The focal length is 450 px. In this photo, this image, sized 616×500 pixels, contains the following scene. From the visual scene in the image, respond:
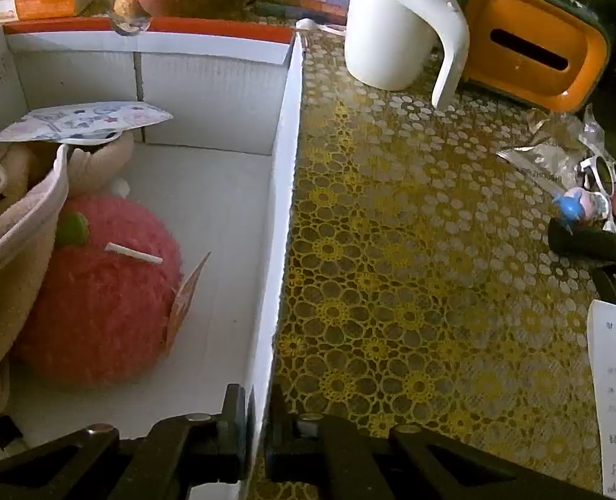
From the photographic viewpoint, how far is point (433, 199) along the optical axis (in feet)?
1.11

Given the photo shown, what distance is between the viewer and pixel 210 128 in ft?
0.99

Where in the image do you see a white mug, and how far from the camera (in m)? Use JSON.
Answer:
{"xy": [401, 33], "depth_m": 0.368}

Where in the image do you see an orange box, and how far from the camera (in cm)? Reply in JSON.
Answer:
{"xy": [533, 45], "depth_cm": 40.0}

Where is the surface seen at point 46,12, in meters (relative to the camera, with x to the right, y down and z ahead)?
(-0.311, -0.308, 0.432)

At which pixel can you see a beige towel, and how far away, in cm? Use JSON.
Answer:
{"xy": [12, 293], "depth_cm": 15.9}

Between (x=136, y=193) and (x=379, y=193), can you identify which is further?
(x=379, y=193)

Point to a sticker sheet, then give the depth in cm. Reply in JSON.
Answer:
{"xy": [83, 120], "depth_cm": 23.4}

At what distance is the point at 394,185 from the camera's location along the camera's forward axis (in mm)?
338

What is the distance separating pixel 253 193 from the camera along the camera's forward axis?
30.1cm

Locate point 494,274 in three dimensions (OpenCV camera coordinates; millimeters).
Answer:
(135, 15, 303)

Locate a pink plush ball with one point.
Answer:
[107,296]

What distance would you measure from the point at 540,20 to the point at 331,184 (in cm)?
29.9

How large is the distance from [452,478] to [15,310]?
176 mm

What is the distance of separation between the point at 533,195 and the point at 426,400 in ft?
0.78

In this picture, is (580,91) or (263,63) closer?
(263,63)

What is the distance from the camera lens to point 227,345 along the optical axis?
229 mm

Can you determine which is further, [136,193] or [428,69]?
[428,69]

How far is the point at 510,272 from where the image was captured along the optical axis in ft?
1.01

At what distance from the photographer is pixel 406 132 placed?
386 millimetres

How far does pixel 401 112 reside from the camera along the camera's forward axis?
405 mm

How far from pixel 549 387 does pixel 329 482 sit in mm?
253
